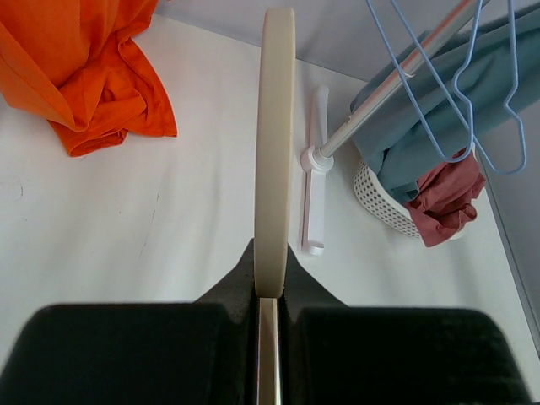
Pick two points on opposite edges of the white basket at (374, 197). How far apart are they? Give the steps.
Real span ~ 16.5 cm
Opposite edges: (356, 175), (411, 236)
Span in pixels = sqrt((411 - 356)**2 + (236 - 175)**2) = 82 px
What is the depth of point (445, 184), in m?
0.613
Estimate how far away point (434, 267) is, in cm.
66.2
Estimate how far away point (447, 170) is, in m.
0.617
